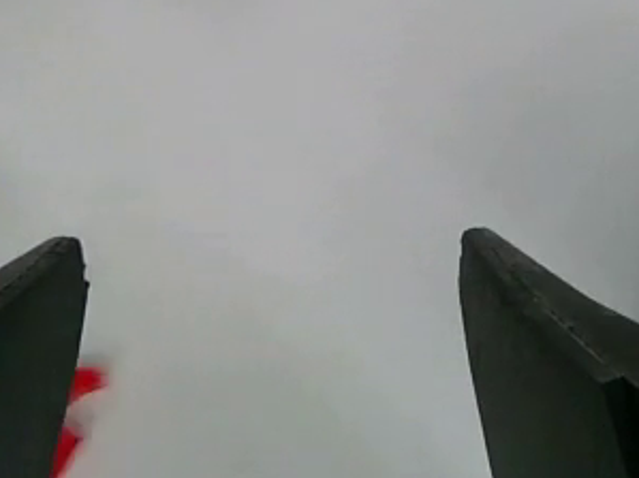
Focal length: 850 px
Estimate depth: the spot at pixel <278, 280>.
42.2 cm

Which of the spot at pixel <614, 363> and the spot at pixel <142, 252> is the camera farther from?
the spot at pixel <142, 252>

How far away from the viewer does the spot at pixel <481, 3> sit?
43.5 cm

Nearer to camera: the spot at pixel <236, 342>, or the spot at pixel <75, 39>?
the spot at pixel <236, 342>

